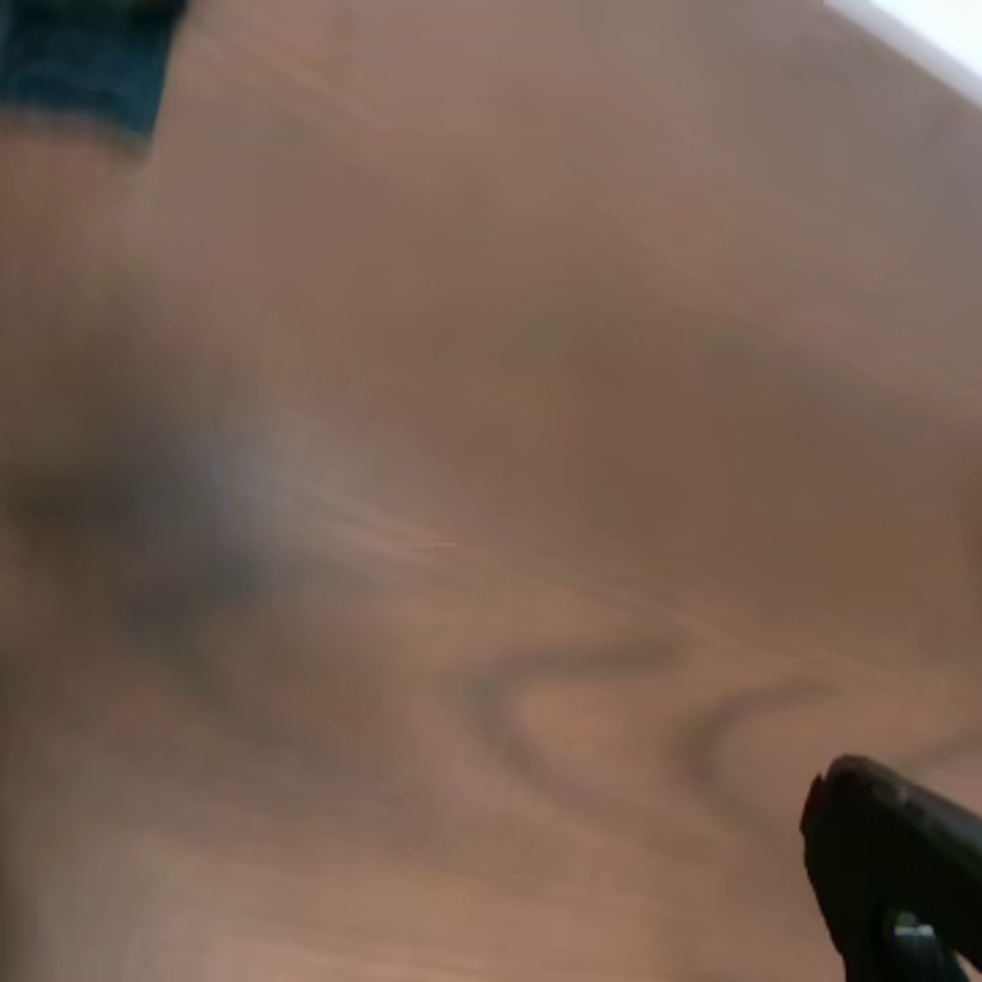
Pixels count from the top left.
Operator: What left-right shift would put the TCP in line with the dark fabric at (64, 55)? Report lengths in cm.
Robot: 10.9 cm to the left
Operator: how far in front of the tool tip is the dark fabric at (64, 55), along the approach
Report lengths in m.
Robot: 0.253 m
